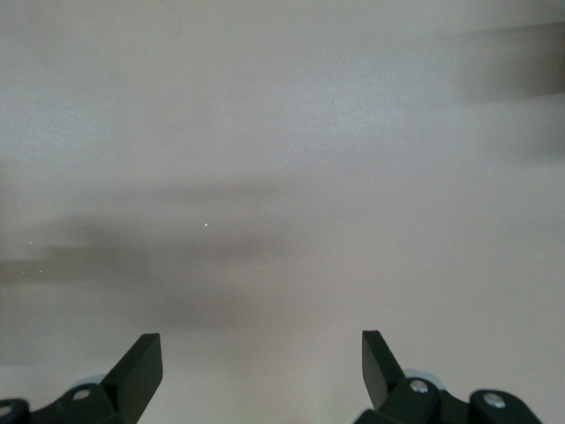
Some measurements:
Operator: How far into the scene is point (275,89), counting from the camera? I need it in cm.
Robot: approx. 52.8 centimeters
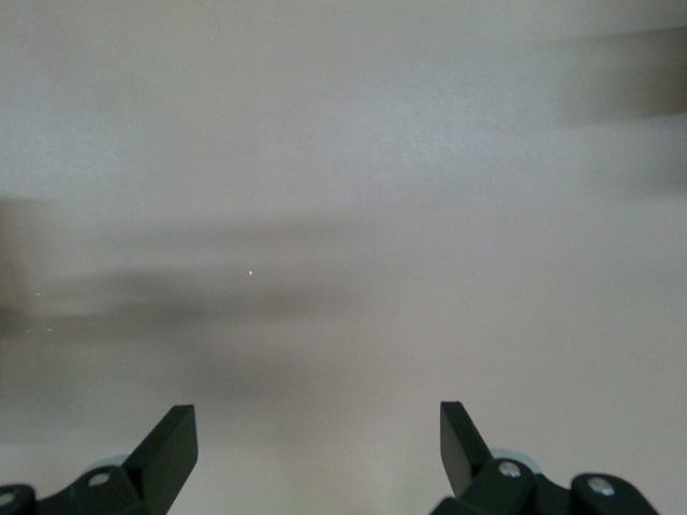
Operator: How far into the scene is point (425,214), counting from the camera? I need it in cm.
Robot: approx. 55.1 centimeters
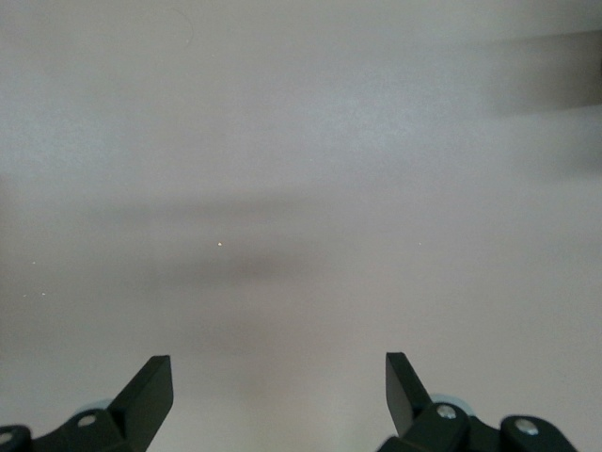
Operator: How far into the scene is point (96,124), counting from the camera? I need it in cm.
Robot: approx. 55.0 centimeters
